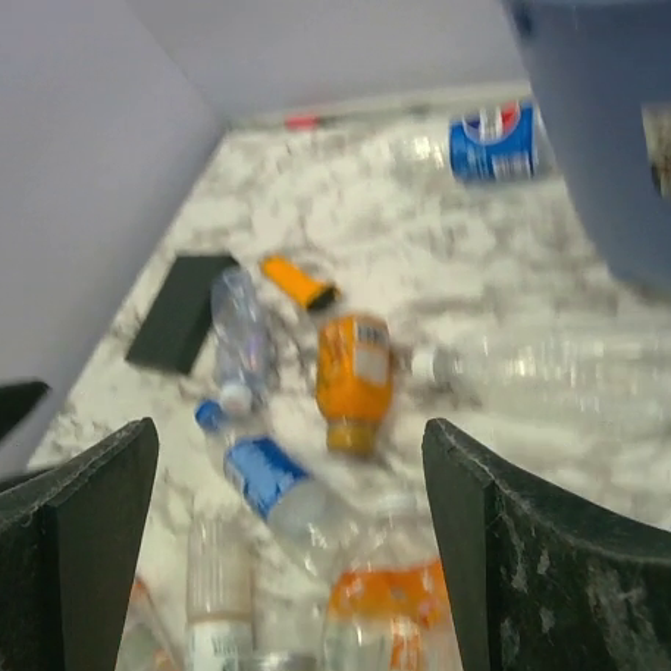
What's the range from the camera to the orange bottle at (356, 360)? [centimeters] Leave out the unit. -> 47.7
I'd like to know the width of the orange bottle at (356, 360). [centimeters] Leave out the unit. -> 6.6
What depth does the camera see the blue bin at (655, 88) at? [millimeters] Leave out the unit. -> 255
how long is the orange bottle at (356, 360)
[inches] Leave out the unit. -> 4.6
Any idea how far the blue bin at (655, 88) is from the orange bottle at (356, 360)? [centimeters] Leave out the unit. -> 28.0
